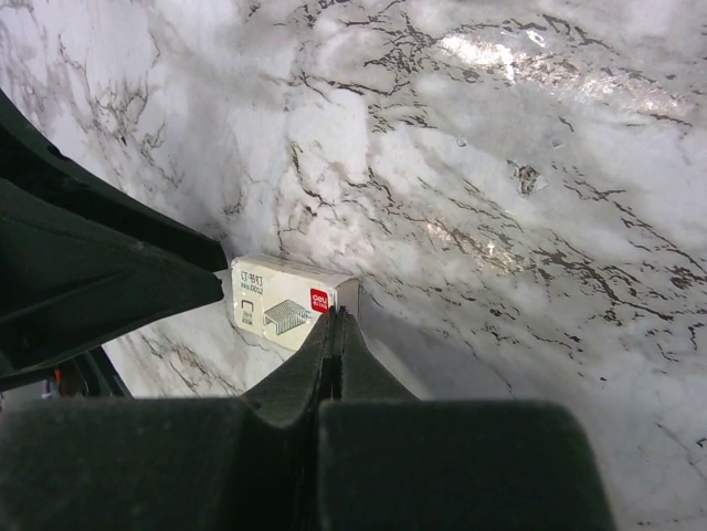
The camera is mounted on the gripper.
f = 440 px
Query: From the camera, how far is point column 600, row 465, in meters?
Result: 0.112 m
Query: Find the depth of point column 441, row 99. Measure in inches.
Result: 5.0 in
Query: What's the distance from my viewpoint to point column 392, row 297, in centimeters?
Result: 14.9 cm
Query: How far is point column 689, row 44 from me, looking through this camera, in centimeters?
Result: 8.8 cm
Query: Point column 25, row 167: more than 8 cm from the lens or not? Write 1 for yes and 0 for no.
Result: 1
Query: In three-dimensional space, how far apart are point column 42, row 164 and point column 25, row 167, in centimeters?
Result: 0.6 cm
